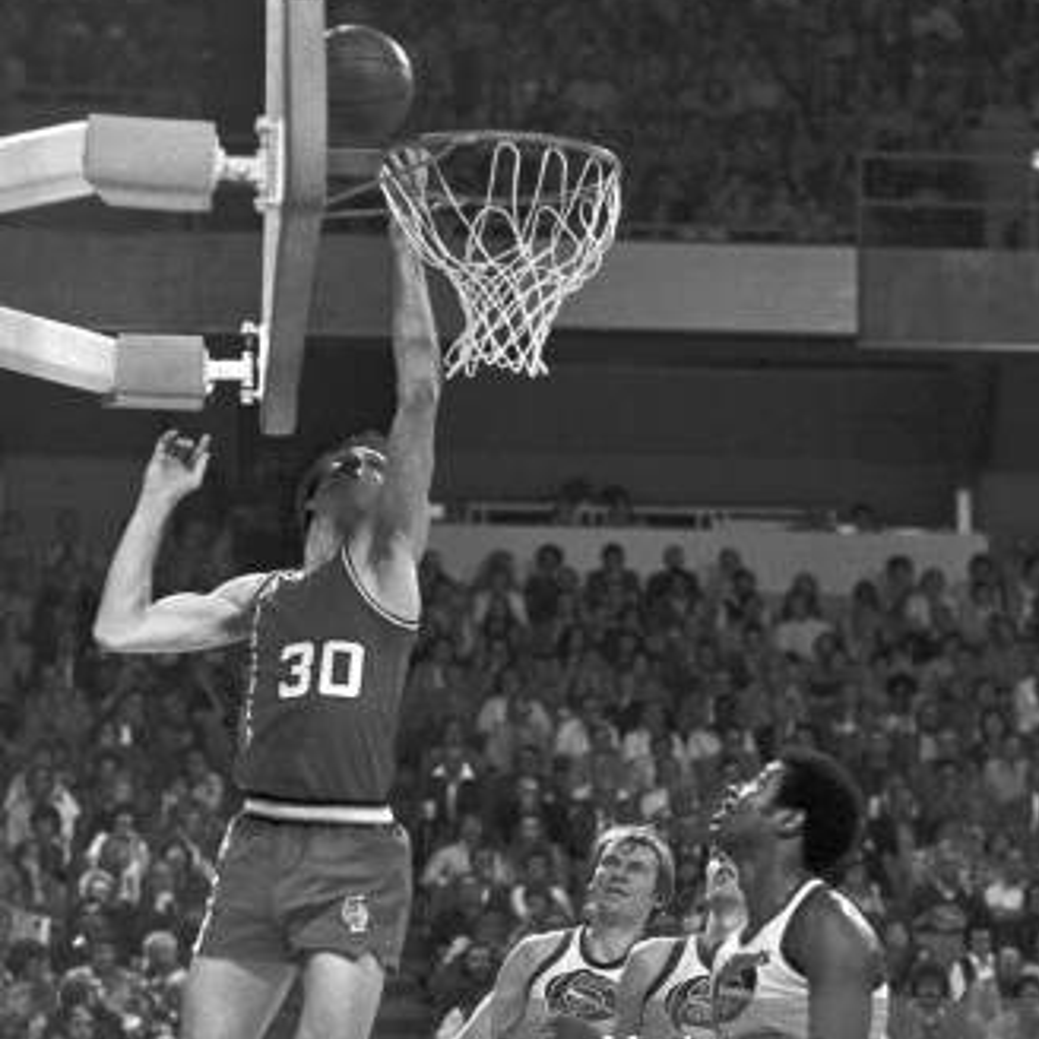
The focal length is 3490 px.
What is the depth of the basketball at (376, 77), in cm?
893.0
